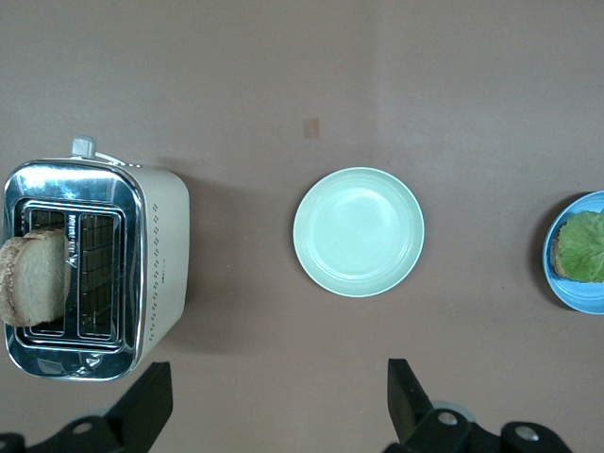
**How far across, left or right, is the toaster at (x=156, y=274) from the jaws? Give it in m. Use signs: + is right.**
-0.167

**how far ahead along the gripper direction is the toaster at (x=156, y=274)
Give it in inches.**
10.6

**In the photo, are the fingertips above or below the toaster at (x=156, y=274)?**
below

